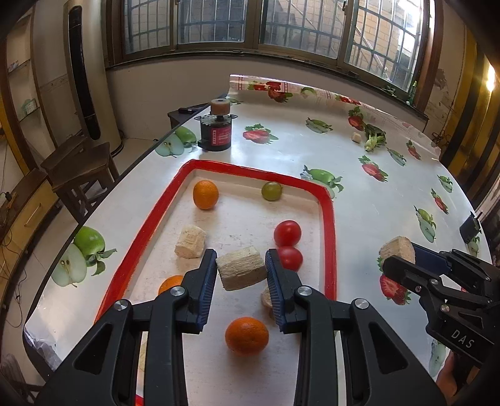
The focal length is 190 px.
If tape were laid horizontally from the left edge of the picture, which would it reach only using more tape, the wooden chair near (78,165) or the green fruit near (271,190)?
the green fruit
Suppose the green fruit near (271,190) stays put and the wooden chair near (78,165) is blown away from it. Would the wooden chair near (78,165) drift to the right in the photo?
no
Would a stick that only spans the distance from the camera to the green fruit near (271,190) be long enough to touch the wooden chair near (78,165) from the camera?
no
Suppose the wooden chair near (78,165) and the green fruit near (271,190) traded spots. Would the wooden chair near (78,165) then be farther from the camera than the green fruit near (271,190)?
no
